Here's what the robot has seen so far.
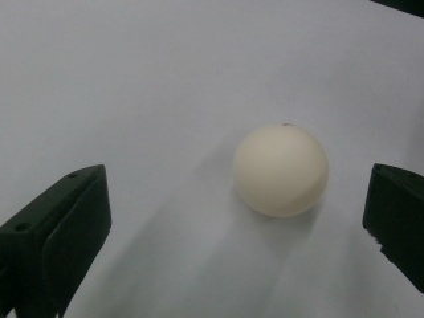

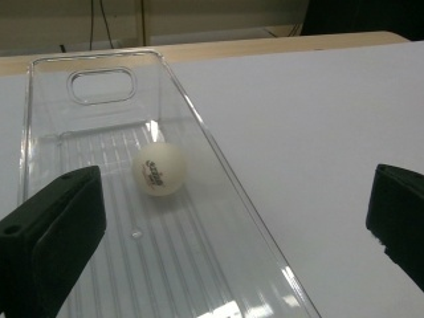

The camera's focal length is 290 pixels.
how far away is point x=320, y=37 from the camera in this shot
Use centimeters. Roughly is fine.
56cm.
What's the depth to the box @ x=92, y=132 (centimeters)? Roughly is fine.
27cm.
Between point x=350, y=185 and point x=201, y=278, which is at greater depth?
Point x=350, y=185.
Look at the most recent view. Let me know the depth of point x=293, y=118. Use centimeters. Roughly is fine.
32cm.
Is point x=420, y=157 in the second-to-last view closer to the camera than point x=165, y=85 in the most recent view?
Yes.
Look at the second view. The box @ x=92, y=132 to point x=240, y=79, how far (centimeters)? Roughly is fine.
20cm.
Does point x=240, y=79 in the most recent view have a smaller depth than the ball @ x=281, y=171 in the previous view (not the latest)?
No.
